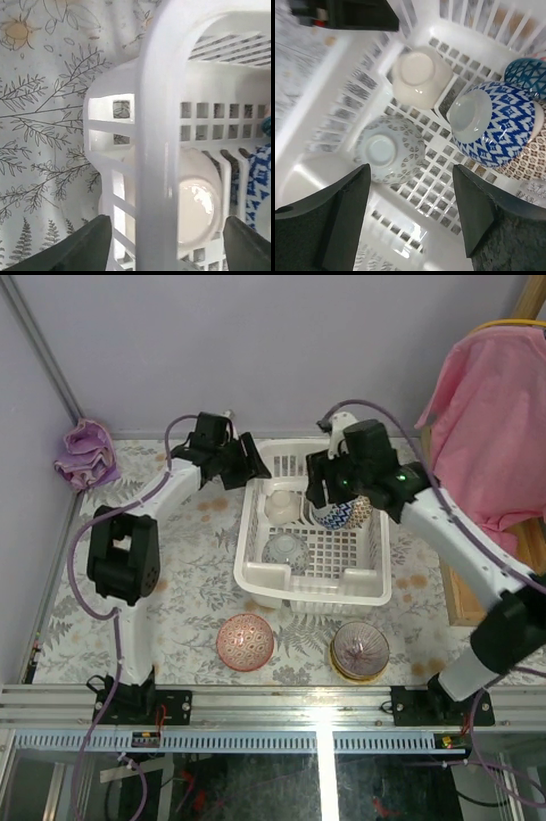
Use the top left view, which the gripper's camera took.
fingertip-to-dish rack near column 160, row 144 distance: 5.2 cm.
